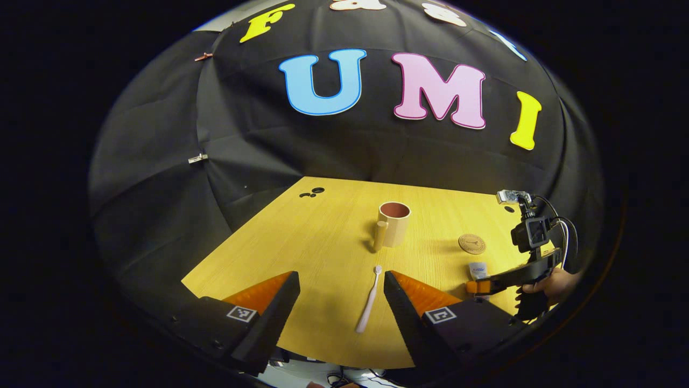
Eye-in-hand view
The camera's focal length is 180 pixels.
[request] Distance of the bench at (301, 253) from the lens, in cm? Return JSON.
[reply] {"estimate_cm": 38.9}
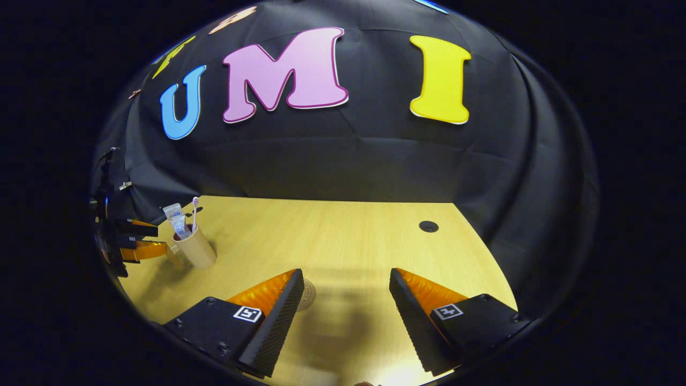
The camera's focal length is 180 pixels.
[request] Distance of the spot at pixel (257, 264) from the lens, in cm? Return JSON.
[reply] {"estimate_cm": 31.6}
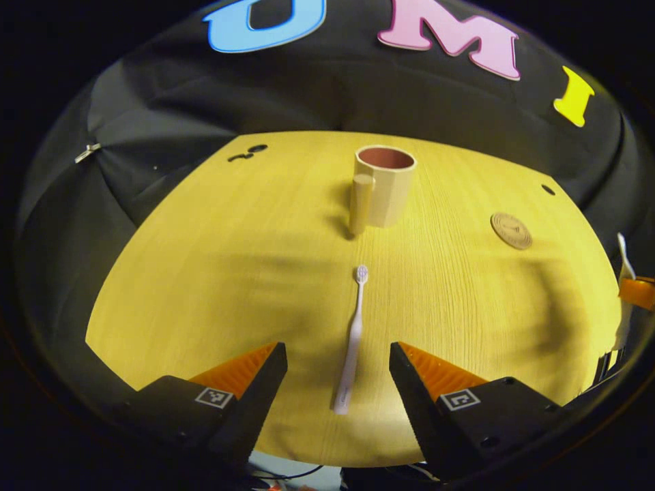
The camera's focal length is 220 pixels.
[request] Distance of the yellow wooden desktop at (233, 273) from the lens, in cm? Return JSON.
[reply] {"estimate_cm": 25.1}
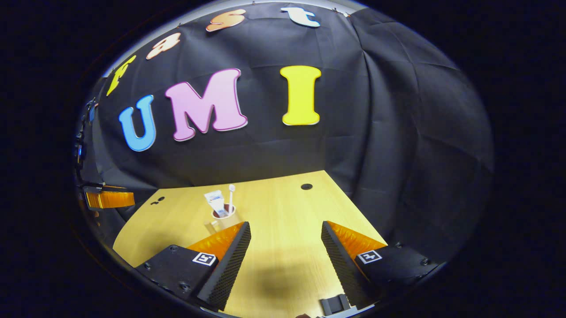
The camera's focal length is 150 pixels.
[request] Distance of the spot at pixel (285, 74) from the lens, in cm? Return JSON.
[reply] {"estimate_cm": 48.6}
